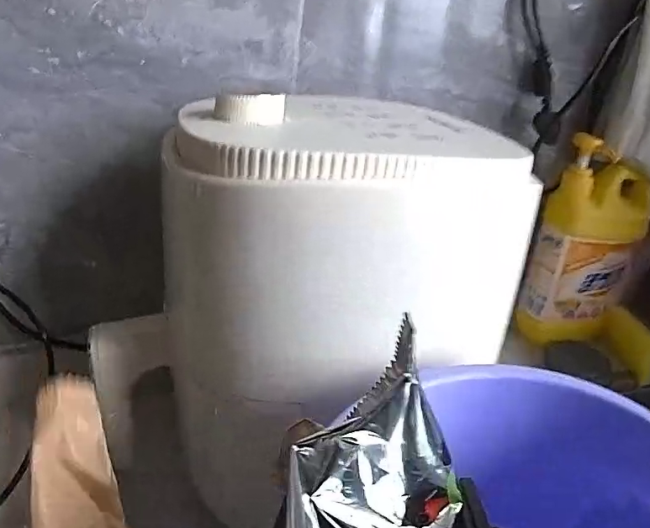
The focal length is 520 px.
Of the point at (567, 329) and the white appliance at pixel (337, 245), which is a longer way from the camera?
point at (567, 329)
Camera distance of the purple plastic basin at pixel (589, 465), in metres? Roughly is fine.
0.22
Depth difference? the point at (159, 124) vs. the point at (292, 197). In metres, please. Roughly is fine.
0.18
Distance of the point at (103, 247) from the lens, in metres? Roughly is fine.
0.41
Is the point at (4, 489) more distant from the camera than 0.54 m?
nope
